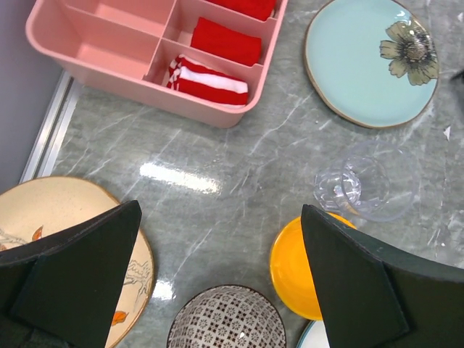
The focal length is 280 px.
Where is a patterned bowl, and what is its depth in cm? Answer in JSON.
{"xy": [229, 315], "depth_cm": 27.5}
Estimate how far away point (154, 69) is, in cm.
31.1
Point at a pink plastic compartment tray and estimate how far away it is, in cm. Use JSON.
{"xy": [118, 46], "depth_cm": 34.2}
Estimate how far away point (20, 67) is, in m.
0.31
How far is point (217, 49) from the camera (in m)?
0.32
